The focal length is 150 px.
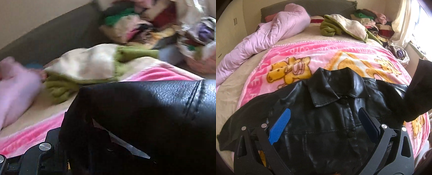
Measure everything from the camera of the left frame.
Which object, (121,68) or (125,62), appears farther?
(125,62)

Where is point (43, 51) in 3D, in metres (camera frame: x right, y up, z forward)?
(-0.831, 0.477, 1.832)

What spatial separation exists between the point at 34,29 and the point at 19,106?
1.376 m

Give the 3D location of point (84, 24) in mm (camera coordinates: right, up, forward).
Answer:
(-285, 820, 1859)

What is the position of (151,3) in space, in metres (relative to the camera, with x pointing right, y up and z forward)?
(0.518, 0.902, 1.451)

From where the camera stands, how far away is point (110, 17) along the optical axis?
1556 millimetres

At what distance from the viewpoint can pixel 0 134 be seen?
767 millimetres

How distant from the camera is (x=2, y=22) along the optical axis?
1.723 meters

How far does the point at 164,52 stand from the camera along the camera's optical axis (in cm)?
145.6

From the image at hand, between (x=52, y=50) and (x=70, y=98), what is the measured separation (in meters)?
1.203

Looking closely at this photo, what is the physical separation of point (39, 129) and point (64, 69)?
0.409m

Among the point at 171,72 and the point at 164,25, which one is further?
the point at 164,25

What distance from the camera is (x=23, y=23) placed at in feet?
5.983

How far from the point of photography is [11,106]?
86.6cm

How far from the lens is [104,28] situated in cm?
182.7

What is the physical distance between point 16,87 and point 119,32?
1136 millimetres

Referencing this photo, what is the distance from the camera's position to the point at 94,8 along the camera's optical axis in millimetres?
1845

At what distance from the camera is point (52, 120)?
2.273 ft

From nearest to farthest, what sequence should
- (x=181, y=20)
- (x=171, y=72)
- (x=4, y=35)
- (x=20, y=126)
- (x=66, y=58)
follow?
1. (x=171, y=72)
2. (x=20, y=126)
3. (x=66, y=58)
4. (x=181, y=20)
5. (x=4, y=35)

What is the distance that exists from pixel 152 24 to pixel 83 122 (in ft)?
5.380

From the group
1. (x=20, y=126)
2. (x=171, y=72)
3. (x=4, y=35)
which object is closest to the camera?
(x=171, y=72)

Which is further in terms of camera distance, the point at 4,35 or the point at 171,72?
the point at 4,35

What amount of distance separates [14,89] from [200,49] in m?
1.550
